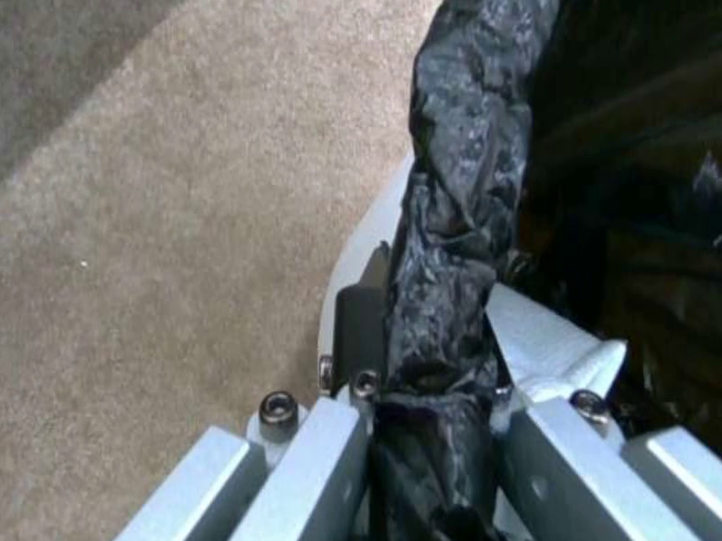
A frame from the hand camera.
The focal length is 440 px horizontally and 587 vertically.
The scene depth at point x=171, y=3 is 46.2 centimetres.
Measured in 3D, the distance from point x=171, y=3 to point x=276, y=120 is 14.6 centimetres.
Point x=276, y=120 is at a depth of 45.5 centimetres.
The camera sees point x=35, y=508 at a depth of 31.5 centimetres.
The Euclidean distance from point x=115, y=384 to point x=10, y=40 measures 26.9 centimetres.
